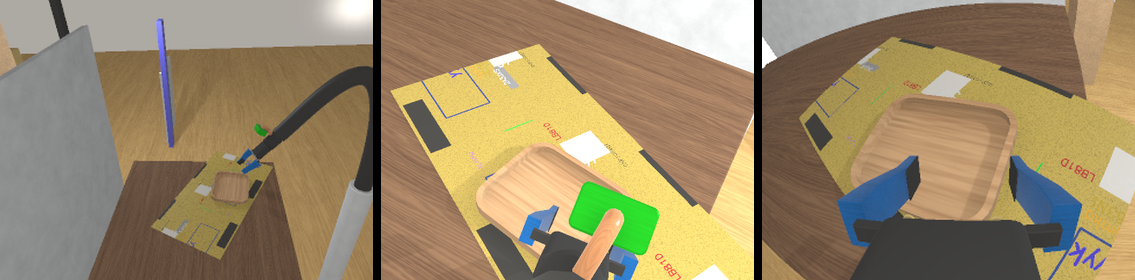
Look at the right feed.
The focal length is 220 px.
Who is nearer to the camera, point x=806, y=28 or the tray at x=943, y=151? The closer one is the tray at x=943, y=151.
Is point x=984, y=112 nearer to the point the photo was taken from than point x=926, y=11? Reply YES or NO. YES.
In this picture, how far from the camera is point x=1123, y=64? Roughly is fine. Depth: 126 centimeters.
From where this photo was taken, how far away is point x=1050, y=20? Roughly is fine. About 36 centimeters from the camera.
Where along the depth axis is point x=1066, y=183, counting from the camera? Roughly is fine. 18 centimeters or so.
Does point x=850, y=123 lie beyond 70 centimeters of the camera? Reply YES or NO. NO.
